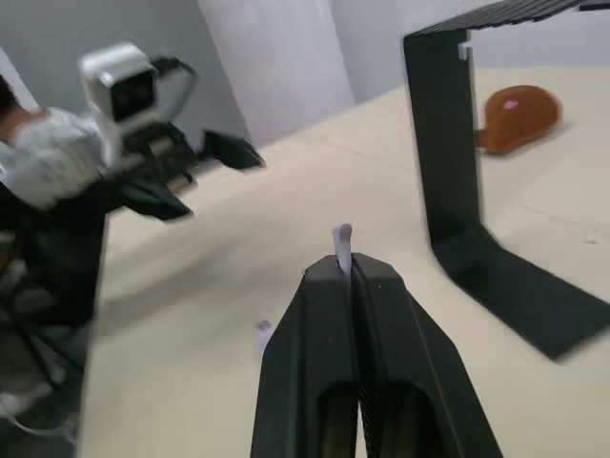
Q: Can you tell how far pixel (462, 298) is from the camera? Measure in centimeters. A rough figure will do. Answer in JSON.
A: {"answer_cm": 28}
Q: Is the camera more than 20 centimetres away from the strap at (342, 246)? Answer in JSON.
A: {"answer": false}
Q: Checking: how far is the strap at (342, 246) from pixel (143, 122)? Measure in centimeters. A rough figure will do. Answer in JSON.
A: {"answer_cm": 27}
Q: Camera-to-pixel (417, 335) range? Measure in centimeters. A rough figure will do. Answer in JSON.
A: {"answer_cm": 6}
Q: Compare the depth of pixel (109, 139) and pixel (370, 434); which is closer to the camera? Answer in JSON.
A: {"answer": "pixel (370, 434)"}
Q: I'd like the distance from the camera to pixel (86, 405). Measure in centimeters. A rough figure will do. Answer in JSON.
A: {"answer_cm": 31}
